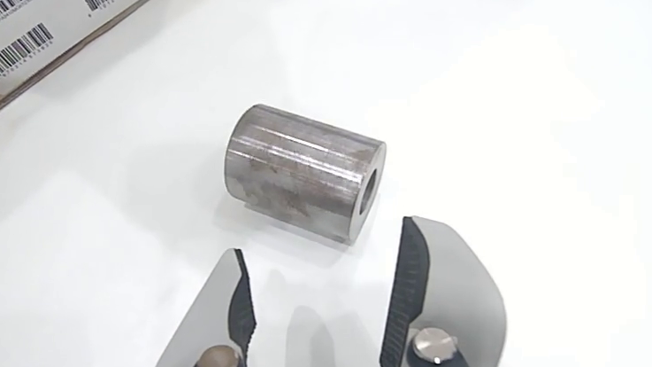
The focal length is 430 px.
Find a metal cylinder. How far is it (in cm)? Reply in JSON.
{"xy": [305, 184], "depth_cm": 14.5}
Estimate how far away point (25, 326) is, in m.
0.17
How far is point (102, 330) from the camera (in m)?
0.17
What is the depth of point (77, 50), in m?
0.22
